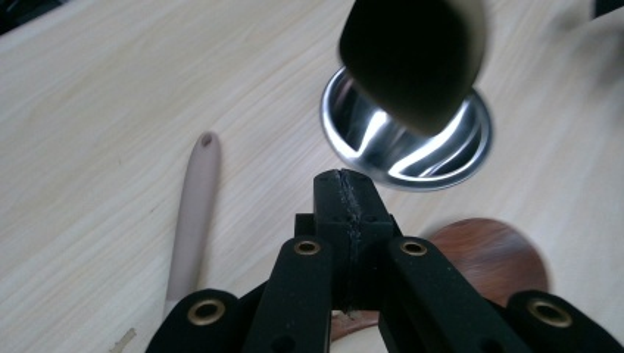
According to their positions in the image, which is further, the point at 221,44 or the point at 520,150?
the point at 221,44

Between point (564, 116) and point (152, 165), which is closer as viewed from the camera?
point (152, 165)

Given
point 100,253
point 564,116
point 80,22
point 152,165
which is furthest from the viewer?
point 80,22

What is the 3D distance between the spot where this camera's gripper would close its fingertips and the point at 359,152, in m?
0.14

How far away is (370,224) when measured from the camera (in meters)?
0.08

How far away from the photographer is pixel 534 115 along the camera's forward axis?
0.28 m

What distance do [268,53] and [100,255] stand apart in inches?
8.60

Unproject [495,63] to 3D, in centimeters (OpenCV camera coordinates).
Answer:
(18.0, -10.9, 30.8)

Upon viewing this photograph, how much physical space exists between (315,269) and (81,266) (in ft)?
0.70

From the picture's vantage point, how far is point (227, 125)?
0.27m

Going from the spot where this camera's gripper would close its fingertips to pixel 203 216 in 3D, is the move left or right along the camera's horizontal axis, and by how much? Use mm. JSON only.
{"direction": "left", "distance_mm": 86}

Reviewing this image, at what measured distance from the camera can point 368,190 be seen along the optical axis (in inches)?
4.08

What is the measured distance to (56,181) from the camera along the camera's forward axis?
238 mm

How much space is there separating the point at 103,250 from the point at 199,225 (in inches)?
2.60

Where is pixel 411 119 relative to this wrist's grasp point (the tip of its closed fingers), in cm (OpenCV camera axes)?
(4.3, -3.7, 5.8)

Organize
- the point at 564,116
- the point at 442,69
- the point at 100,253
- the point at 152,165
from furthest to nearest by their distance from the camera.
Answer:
the point at 564,116 → the point at 152,165 → the point at 100,253 → the point at 442,69

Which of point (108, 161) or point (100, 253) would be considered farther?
point (108, 161)

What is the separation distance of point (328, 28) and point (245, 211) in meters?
0.21

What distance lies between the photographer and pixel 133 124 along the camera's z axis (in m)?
0.26

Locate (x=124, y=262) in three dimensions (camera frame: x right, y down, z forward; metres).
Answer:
(-0.125, 0.058, 0.212)

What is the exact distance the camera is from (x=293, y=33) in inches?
12.56

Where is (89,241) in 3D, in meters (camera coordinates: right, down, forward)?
(-0.153, 0.046, 0.218)

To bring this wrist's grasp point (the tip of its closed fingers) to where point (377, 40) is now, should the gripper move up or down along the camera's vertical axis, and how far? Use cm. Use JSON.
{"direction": "up", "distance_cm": 7.7}

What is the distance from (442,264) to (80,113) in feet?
1.01

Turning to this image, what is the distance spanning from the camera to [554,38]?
32.6 centimetres

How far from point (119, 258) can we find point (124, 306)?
3.2 cm

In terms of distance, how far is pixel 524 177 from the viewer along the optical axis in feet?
0.82
